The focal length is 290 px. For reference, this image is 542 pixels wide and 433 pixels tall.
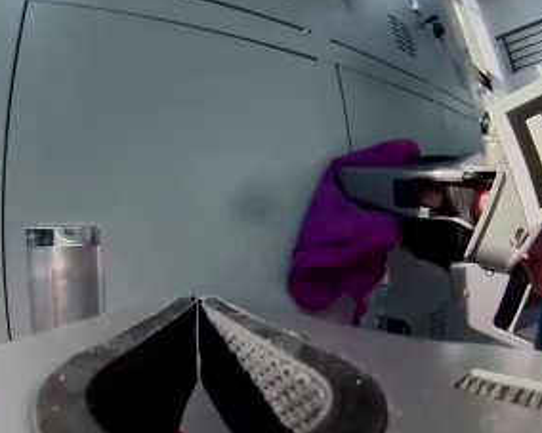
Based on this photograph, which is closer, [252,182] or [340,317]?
[252,182]

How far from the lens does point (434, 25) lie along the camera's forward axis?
472mm

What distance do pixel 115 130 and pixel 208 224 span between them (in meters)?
0.09

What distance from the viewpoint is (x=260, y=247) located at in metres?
0.22

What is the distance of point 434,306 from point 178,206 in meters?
0.39

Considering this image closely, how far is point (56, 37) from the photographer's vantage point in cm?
12.0

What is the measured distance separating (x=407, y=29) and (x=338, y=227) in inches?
16.73

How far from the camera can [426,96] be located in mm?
436

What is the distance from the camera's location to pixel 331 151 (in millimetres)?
271

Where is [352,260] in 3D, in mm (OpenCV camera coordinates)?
(59, 32, 218)

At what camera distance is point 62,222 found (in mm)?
132

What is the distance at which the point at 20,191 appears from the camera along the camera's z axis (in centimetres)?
11.6

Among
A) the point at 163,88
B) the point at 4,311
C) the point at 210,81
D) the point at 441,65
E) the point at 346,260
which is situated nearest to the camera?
the point at 4,311

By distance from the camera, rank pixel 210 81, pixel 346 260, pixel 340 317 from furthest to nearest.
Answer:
1. pixel 340 317
2. pixel 346 260
3. pixel 210 81

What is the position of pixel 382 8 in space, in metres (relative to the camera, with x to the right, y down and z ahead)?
(0.192, -0.308, 0.381)

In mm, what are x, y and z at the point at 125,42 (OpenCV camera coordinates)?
(-92, -114, 149)

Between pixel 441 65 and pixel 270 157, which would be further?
pixel 441 65

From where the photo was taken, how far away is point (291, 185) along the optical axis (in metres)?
0.24

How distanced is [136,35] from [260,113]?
0.11 m

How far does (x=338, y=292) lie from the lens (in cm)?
24.5

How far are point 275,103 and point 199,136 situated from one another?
0.261 feet

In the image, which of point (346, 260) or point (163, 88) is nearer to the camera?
point (163, 88)

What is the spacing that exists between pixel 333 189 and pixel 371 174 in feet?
0.12
